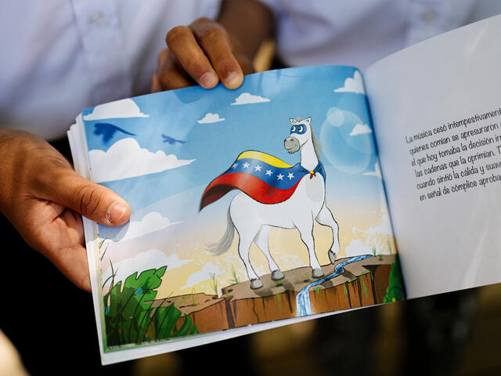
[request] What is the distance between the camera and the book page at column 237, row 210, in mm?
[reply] 418
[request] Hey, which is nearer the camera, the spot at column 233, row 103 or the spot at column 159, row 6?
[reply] spot at column 233, row 103
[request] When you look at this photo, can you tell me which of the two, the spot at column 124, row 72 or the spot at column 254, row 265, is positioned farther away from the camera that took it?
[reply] spot at column 124, row 72
